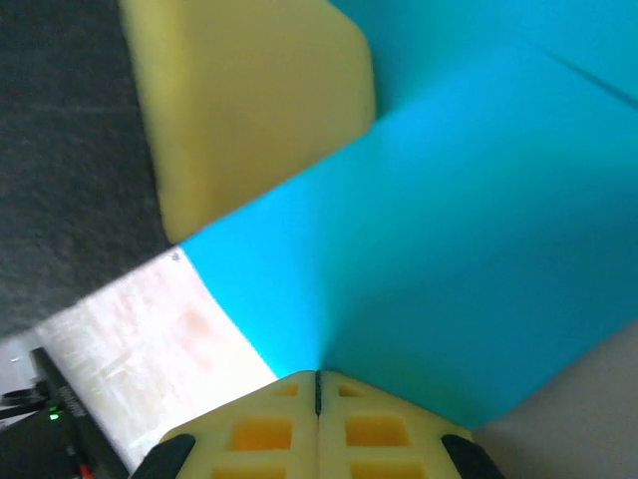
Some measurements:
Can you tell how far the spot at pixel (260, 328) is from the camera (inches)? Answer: about 4.2 in
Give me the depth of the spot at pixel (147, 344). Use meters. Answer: about 0.172 m
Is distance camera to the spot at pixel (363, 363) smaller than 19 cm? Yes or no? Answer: yes
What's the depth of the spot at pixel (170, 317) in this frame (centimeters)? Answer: about 14.6 cm
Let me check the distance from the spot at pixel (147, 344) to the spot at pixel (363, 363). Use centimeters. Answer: about 12.5 cm
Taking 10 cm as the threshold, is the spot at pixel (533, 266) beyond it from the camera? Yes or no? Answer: no
